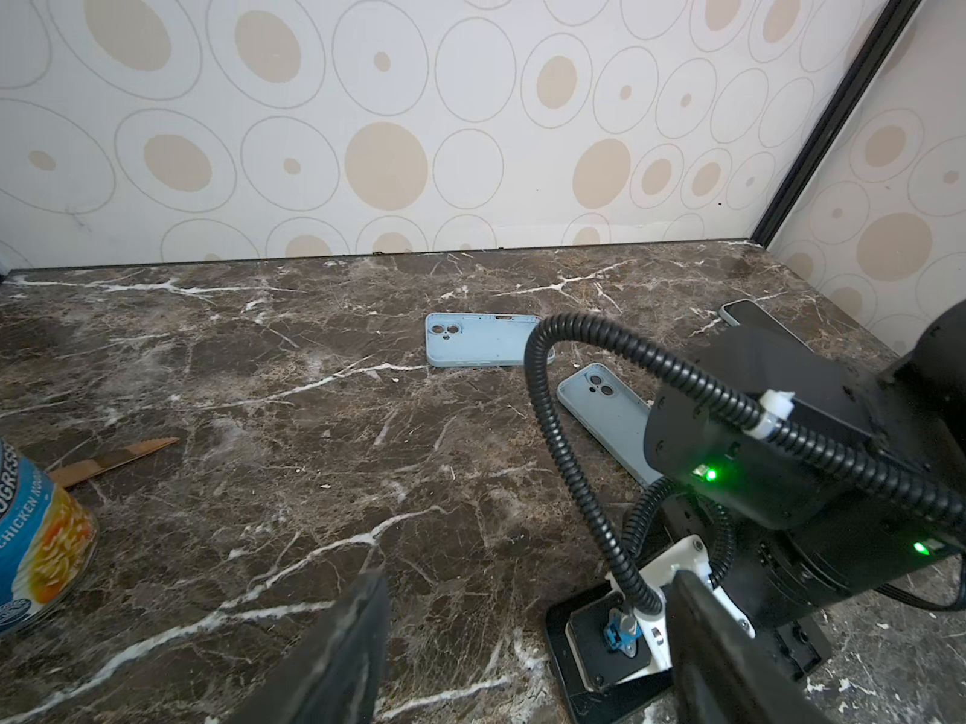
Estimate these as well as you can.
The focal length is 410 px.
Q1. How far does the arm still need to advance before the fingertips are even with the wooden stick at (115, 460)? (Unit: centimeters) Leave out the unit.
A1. 19.4

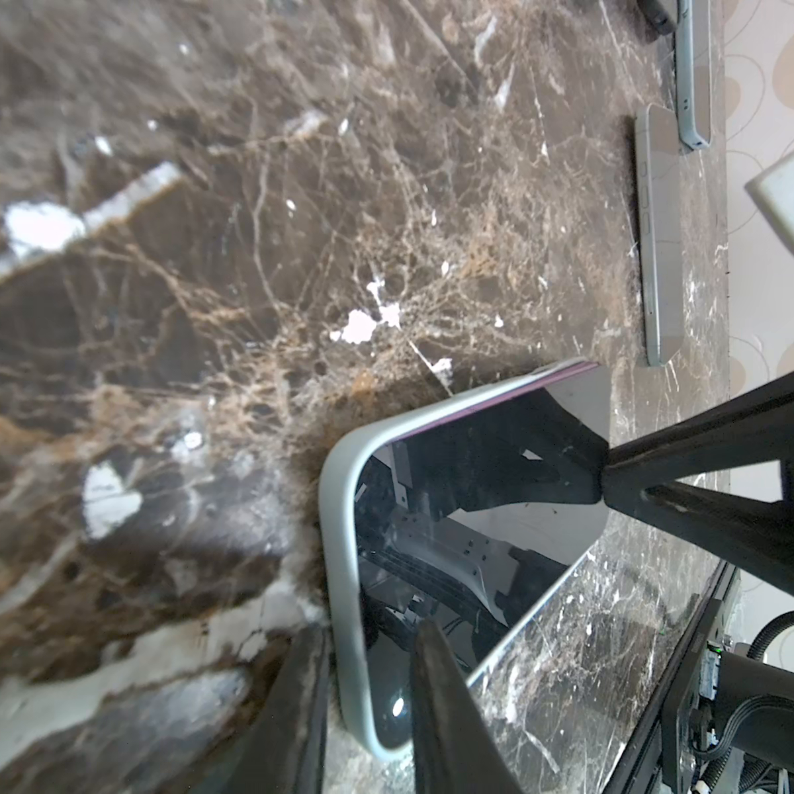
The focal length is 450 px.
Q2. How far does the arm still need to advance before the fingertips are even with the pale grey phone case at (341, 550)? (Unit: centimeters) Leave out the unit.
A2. 0.8

